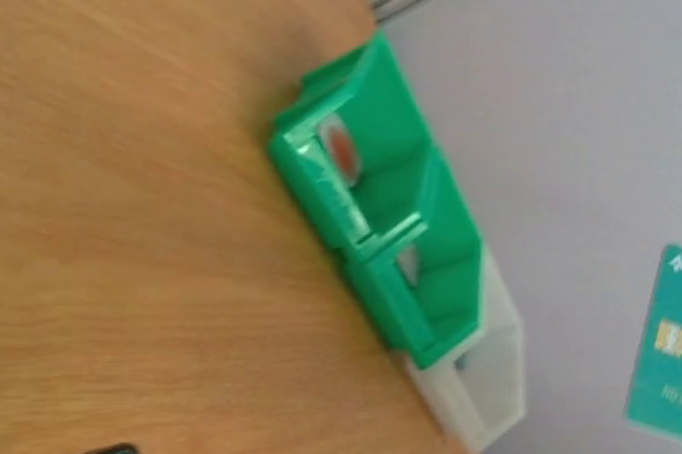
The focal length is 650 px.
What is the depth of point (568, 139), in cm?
74.6
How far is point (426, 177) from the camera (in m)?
0.556
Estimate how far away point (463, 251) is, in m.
0.662
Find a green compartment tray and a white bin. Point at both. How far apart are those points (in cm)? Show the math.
Green compartment tray: pixel (405, 213), depth: about 51.2 cm
White bin: pixel (492, 380), depth: about 68.1 cm
Offset in the image plane: about 18.4 cm
Depth offset = 68.1 - 51.2 = 16.9 cm
Straight-line distance = sqrt(offset in the image plane^2 + depth offset^2) = sqrt(18.4^2 + 16.9^2) = 25.0 cm
